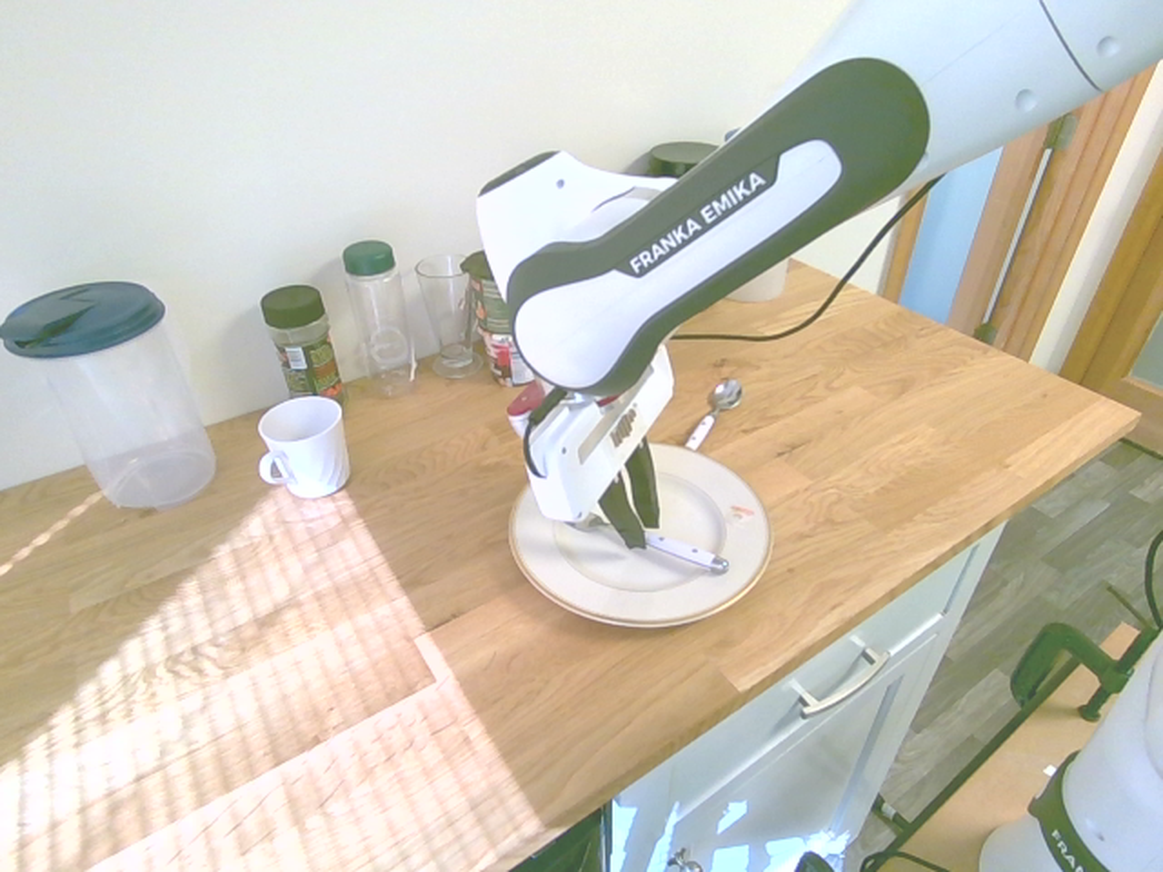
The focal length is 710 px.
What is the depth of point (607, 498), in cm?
63.2
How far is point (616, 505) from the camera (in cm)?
63.4
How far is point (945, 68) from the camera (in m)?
0.295
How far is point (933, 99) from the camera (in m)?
0.299
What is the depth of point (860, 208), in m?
0.324
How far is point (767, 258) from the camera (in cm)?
34.7
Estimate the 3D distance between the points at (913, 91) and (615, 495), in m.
0.395
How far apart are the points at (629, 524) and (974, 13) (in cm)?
45.5
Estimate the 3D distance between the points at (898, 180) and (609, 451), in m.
0.327
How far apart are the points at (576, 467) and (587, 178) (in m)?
0.213
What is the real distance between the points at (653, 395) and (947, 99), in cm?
37.7
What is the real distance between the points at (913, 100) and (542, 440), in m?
0.329
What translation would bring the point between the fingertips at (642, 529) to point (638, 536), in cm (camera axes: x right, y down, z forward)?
-0.5, 0.4, -2.3
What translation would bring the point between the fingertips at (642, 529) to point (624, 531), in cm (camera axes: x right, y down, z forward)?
-1.9, -0.1, -1.9
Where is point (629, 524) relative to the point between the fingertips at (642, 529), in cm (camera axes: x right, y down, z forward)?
-1.4, -0.9, -3.3
